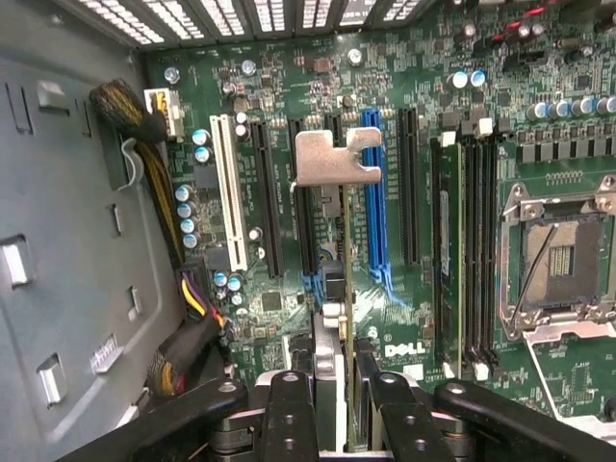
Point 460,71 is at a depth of 21.0 cm.
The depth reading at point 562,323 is 23.8 cm.
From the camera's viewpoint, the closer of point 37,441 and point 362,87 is point 37,441.
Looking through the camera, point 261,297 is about 23.6 cm away.
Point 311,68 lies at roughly 20.7 cm from the camera.
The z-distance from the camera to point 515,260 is 23.5 cm.
